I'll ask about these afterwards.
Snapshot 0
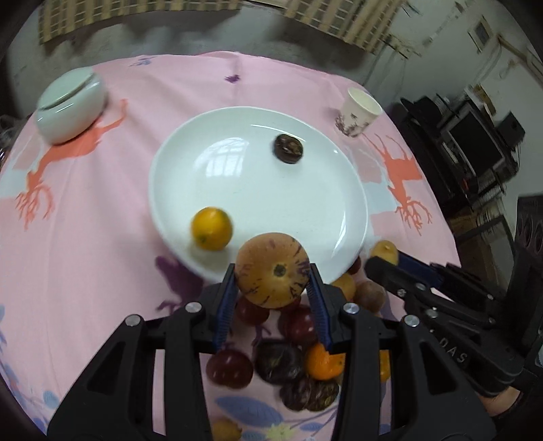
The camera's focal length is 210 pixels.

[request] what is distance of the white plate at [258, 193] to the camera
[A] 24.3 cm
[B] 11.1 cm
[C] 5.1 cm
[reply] [A]
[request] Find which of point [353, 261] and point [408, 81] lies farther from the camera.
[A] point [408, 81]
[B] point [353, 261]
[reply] [A]
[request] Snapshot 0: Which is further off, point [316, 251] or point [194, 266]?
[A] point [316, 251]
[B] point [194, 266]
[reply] [A]
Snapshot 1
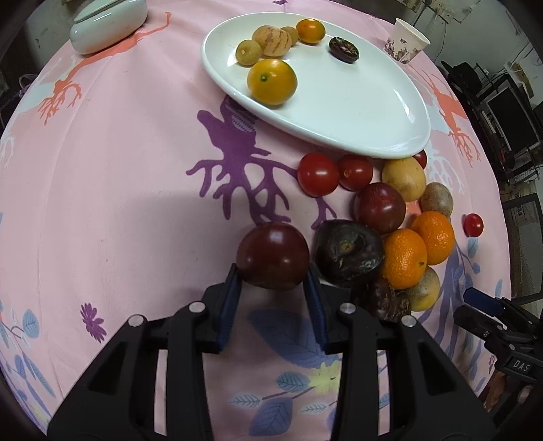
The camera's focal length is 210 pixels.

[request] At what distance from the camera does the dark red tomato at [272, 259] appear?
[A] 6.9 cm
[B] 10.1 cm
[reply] [B]
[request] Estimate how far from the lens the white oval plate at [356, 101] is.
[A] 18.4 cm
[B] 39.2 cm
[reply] [A]
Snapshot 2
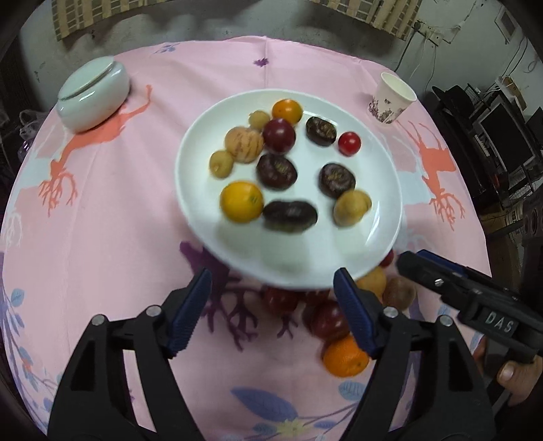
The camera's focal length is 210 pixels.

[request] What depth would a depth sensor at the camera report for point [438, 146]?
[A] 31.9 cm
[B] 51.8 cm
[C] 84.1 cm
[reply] [A]
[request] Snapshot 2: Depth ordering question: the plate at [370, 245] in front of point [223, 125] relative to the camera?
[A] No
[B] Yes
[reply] [B]
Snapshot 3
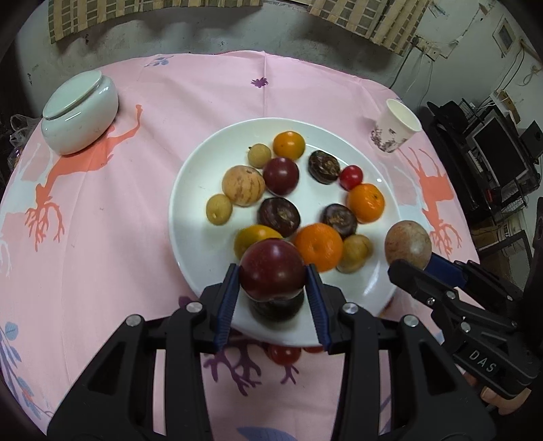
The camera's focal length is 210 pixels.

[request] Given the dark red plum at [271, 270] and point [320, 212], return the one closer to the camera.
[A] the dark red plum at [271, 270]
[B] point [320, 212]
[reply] [A]
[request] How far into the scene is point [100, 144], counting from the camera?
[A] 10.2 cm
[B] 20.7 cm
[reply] [B]
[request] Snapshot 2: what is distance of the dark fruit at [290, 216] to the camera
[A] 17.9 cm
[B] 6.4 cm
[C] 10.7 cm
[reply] [A]
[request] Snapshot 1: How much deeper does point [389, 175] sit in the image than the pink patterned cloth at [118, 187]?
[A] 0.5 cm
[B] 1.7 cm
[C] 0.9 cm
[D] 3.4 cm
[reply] [D]
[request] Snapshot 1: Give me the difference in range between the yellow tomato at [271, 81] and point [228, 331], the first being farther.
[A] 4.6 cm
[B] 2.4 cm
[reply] [A]
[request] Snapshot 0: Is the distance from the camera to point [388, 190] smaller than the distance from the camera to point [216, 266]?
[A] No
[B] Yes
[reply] [A]
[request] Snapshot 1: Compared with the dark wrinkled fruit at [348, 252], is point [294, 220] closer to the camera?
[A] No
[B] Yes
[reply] [A]
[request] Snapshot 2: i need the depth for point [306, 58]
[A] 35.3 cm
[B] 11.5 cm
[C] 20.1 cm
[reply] [A]
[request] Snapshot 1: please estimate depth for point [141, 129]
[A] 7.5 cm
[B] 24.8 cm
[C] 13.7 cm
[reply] [C]
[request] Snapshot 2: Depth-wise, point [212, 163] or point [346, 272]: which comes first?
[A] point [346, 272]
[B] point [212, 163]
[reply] [A]
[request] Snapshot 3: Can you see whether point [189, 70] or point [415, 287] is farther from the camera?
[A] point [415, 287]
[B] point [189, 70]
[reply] [B]
